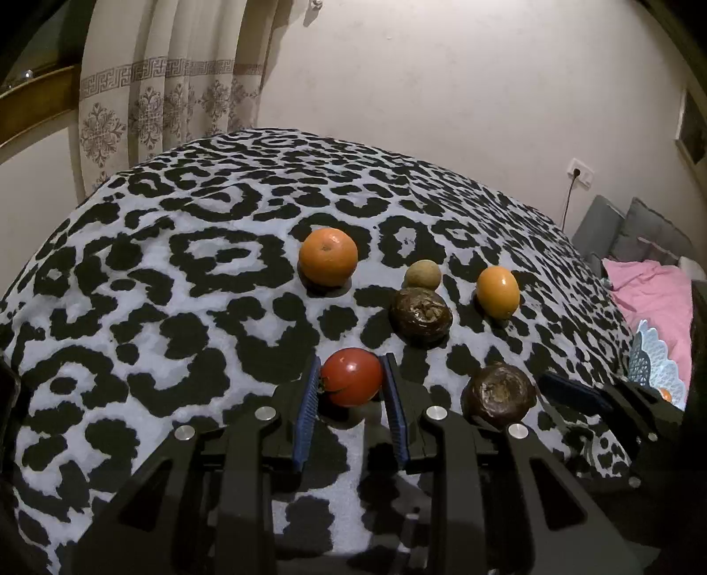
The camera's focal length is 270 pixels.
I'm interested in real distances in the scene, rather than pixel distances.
[INFO] line length pixel (217,331) to pixel (503,100): 50.3 inches
[INFO] pixel (377,229) camera range: 9.7 inches
[INFO] measured depth of pixel (217,331): 5.5 inches
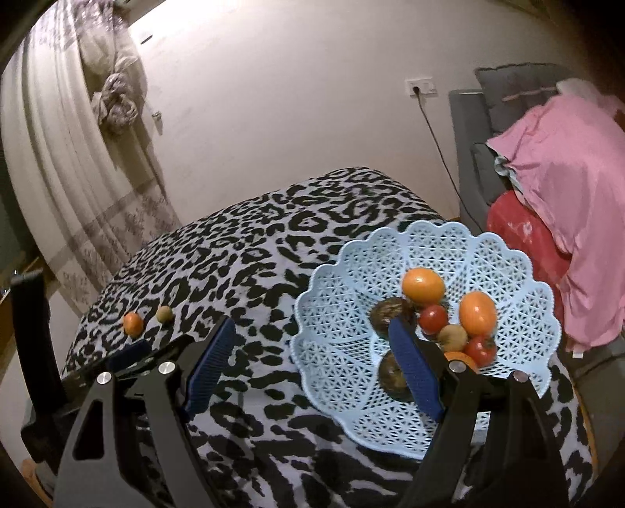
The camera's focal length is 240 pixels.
[INFO] line length pixel (383,135) to pixel (184,113): 41.9 inches
[INFO] pixel (383,135) camera range: 42.9 inches
[INFO] measured depth of pixel (490,224): 37.8 inches
